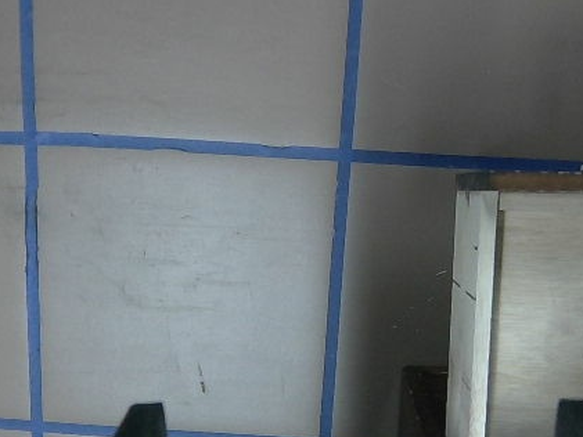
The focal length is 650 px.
Prompt: Say the depth of pixel (101, 234). I need it in centimeters. Roughly is fine. Leave out the unit.
Response: 51

Prompt: Of pixel (76, 145) and pixel (582, 262), which is a longer way from the camera?
Response: pixel (76, 145)

Prompt: Seen from the camera, which is farther off, pixel (501, 347) or pixel (104, 161)?
Response: pixel (104, 161)

Prompt: what depth is pixel (333, 296) at
I need it in centimeters. Roughly is fine. Leave out the unit.
Response: 51

